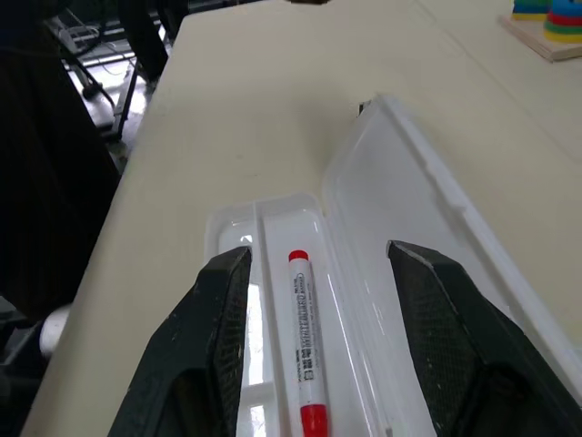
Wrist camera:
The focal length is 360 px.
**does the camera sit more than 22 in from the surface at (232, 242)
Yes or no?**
No.

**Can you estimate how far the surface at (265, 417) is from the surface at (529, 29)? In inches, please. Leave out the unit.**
19.7

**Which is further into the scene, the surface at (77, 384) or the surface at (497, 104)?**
surface at (497, 104)

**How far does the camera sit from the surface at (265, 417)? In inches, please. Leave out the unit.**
7.0

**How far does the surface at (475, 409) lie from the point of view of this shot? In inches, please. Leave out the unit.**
2.4

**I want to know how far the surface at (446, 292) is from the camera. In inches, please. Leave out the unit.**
2.7

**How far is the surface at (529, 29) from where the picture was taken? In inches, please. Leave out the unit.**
16.5

